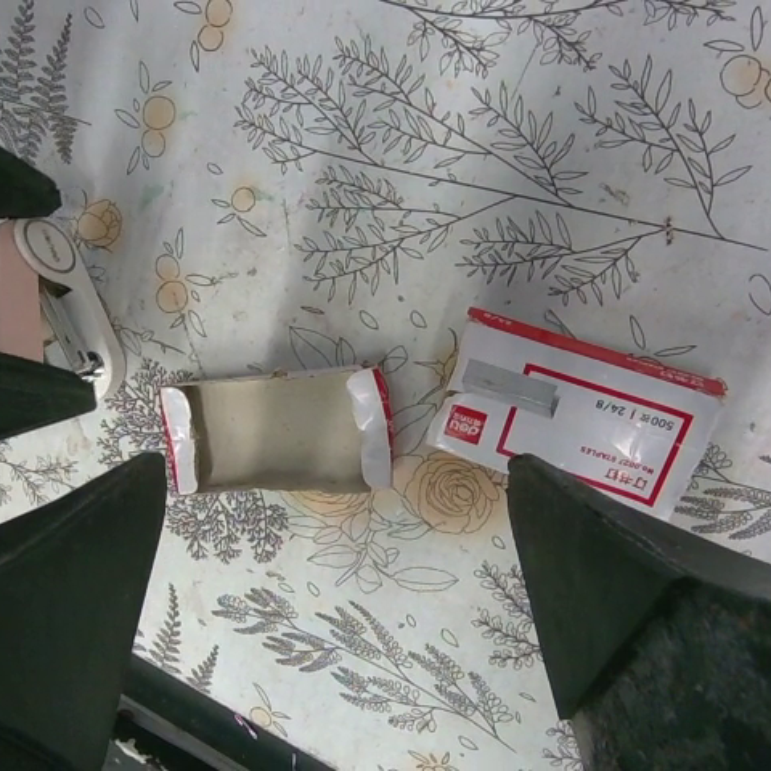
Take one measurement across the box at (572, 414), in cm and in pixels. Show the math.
Physical span ≈ 6.5 cm
Opposite edges: (452, 378), (703, 453)
Span in pixels = √((703 − 452)² + (453 − 378)²) = 262 px
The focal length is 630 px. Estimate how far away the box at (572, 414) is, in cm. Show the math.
Depth = focal length × physical span ÷ span in pixels = 630 × 6.5 ÷ 262 = 15.6 cm
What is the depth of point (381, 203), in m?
0.188
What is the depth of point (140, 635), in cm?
24.3
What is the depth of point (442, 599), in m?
0.200
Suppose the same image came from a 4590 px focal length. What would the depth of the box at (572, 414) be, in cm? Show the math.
Depth = focal length × physical span ÷ span in pixels = 4590 × 6.5 ÷ 262 = 113.9 cm
